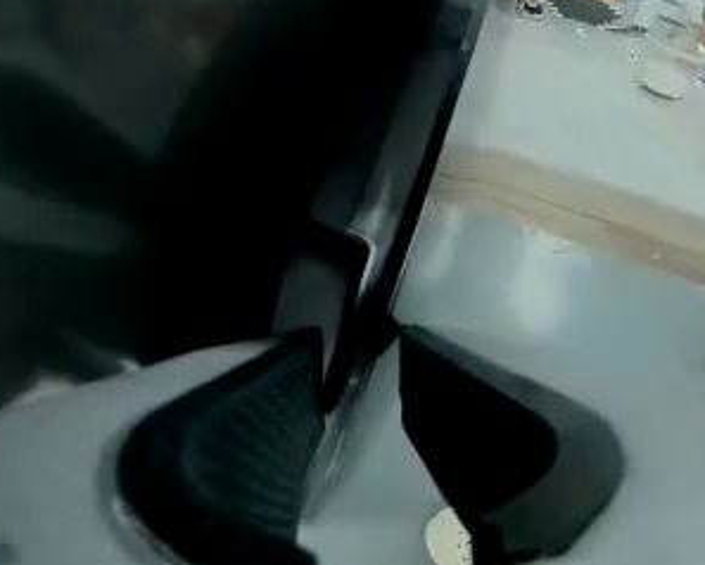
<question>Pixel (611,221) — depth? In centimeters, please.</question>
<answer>114.0 centimeters.</answer>
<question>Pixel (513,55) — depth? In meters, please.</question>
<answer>2.511 meters.</answer>
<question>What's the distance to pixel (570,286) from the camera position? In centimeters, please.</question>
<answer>84.7 centimeters.</answer>
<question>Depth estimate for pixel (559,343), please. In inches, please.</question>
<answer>30.1 inches.</answer>
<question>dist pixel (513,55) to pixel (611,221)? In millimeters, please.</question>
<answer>2254 millimeters.</answer>
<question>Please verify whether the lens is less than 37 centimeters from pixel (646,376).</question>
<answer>No.</answer>
